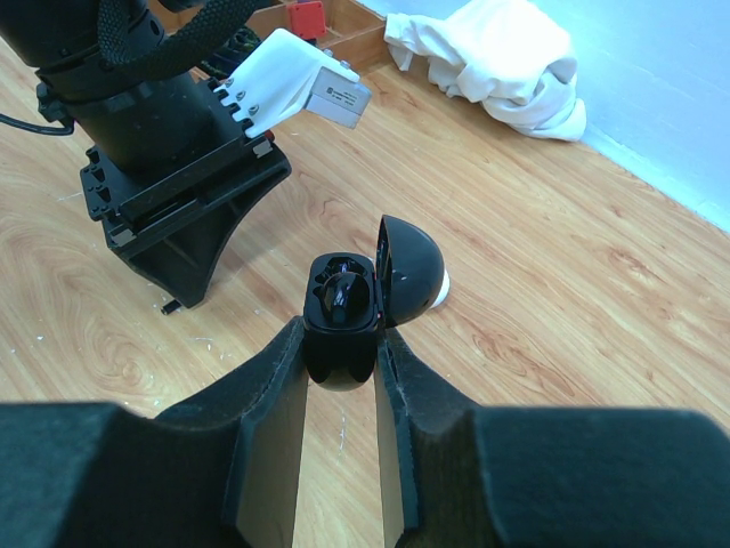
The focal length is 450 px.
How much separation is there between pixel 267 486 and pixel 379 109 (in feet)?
1.555

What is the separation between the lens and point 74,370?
0.858 ft

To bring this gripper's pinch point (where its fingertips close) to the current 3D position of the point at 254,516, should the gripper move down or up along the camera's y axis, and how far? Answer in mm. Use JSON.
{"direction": "down", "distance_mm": 19}

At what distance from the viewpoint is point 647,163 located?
538mm

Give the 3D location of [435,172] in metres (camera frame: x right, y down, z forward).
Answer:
(0.074, -0.098, 0.446)

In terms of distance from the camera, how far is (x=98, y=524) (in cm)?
3.3

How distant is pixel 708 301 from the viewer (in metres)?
0.416

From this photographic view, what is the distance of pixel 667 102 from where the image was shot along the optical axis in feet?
1.619

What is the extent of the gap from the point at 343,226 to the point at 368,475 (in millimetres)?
197

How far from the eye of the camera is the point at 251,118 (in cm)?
22.7

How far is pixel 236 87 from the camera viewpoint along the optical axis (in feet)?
0.765

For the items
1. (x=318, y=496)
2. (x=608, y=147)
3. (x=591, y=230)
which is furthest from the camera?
(x=608, y=147)

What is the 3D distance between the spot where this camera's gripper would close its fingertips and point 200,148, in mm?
128

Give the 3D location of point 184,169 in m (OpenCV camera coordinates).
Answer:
(-0.085, -0.049, 0.212)

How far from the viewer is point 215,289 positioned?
0.315 metres

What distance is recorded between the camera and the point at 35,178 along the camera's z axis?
0.340 metres

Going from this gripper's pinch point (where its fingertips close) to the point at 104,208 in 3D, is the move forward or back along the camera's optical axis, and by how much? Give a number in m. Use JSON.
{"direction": "forward", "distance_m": 0.060}

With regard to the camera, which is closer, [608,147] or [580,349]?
[580,349]

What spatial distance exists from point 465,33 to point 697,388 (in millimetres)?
389

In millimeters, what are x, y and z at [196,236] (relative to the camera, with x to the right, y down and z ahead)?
(-96, -20, 259)

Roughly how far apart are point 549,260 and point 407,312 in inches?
12.96

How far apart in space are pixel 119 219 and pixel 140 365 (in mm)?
105

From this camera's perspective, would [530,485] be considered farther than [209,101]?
No

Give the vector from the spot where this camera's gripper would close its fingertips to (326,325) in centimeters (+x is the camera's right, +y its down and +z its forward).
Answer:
(-0.3, -0.5, -3.4)

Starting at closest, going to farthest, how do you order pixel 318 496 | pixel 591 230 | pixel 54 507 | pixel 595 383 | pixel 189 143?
1. pixel 54 507
2. pixel 189 143
3. pixel 318 496
4. pixel 595 383
5. pixel 591 230

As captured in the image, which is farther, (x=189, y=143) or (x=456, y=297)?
(x=456, y=297)

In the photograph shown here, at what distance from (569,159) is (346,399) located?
40.2cm
